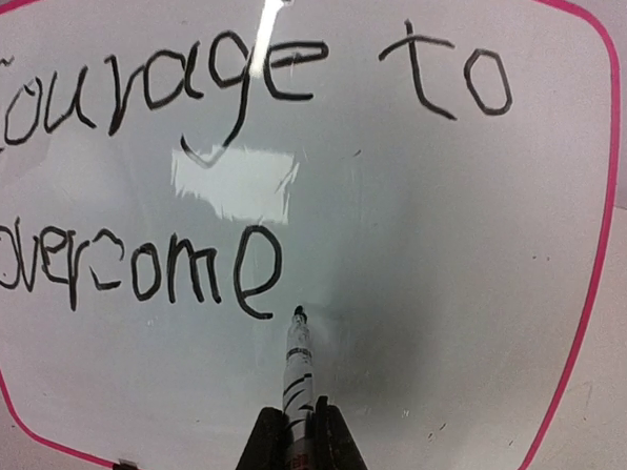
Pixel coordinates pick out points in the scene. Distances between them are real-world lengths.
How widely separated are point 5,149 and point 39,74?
1.71 inches

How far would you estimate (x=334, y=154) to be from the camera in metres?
0.14

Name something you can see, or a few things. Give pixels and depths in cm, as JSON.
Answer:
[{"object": "marker", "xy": [298, 358], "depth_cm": 11.5}]

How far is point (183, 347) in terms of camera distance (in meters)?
0.15

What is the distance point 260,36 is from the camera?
0.13 m

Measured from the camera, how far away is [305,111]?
133 millimetres

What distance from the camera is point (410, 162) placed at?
13.6 centimetres

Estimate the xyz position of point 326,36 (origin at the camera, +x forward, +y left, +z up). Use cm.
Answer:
(12.7, -0.6, 7.7)

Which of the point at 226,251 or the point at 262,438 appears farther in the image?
the point at 226,251

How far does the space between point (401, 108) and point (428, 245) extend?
0.182 feet

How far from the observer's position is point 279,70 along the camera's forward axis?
0.13m

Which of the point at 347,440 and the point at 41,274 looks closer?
the point at 347,440

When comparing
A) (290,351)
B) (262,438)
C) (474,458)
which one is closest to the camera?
(262,438)

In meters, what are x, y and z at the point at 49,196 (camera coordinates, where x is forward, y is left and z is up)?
(0.140, 0.125, 0.019)

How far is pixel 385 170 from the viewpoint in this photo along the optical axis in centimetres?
13.7

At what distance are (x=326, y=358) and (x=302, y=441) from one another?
81 mm

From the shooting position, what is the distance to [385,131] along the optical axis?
13.4 cm

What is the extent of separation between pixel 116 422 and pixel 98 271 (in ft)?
0.30
